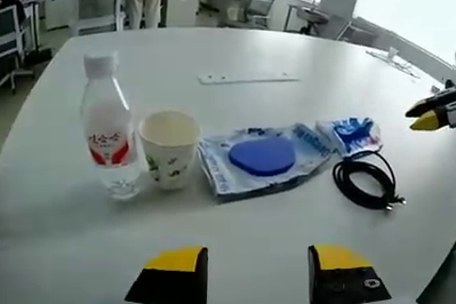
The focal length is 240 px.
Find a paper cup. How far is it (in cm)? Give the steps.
Pixel: (168, 133)
Edge pixels: (169, 111), (169, 189)
Span in pixels = 189 − 111 = 78 px
Real span ≈ 9.6 cm
Depth = focal length × real span / span in pixels = 240 × 9.6 / 78 = 29.5 cm
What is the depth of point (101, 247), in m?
0.20
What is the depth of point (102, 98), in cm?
18.3
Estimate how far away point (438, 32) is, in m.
1.78
